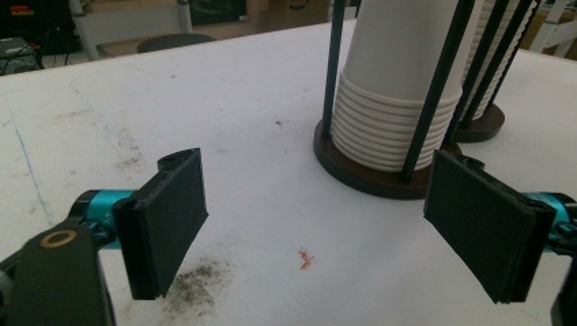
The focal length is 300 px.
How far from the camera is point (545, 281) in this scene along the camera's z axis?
14.7 centimetres

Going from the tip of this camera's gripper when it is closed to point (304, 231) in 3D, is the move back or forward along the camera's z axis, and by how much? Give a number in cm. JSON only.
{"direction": "forward", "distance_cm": 5.1}

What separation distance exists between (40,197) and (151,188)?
152mm

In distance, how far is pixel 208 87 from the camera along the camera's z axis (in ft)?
1.031

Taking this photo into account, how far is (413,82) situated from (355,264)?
10.2cm

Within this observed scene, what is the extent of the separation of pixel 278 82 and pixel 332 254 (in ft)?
0.767

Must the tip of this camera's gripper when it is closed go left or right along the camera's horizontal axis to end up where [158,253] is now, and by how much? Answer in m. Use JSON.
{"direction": "left", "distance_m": 0.041}

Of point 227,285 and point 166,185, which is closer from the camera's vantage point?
point 166,185

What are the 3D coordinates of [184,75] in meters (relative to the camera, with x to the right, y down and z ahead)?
(-0.120, -0.101, 0.338)

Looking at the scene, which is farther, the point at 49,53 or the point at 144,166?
the point at 49,53

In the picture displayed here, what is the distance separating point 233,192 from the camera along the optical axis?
0.186 meters

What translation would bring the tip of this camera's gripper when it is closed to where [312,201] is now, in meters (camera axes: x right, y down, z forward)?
(0.005, 0.016, 0.070)

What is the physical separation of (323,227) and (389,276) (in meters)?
0.042

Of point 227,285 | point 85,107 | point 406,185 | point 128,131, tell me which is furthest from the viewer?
point 85,107

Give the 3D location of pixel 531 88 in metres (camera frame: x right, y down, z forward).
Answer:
(0.303, -0.093, 0.366)

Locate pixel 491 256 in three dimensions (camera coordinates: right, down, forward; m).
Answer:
(0.050, 0.023, 0.073)

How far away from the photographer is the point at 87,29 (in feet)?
5.395

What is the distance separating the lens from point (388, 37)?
15.6 centimetres

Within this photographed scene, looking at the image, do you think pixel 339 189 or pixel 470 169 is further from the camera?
pixel 339 189

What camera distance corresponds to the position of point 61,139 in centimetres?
22.4

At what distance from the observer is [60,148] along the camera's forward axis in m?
0.214

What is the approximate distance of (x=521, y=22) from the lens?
0.696 ft

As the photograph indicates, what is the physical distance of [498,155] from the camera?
0.780 ft

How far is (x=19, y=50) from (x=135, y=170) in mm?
1800

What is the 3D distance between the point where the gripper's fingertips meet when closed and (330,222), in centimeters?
6.5

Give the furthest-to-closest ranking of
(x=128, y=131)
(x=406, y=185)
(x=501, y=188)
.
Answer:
(x=128, y=131) → (x=406, y=185) → (x=501, y=188)

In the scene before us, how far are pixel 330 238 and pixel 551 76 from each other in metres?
0.455
